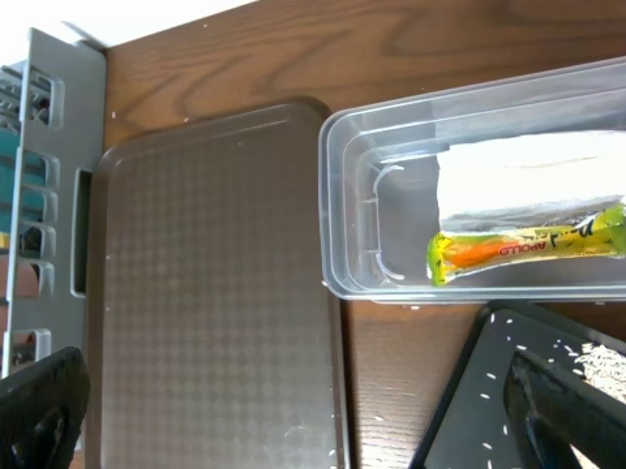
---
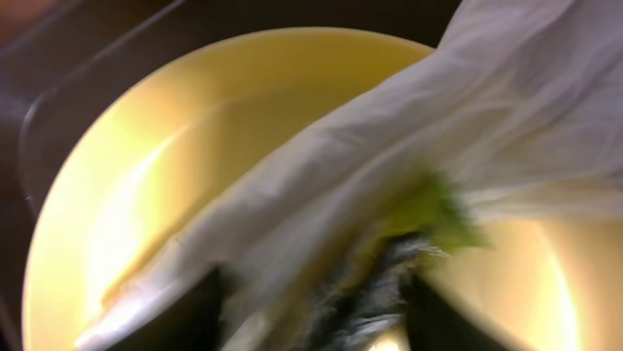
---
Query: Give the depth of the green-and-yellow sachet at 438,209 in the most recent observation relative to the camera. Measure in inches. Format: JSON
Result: {"result_in": 3.1}
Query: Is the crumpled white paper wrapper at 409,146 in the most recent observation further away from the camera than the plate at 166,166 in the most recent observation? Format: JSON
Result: {"result": false}
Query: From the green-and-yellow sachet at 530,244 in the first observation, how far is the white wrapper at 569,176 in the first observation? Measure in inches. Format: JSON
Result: {"result_in": 2.2}
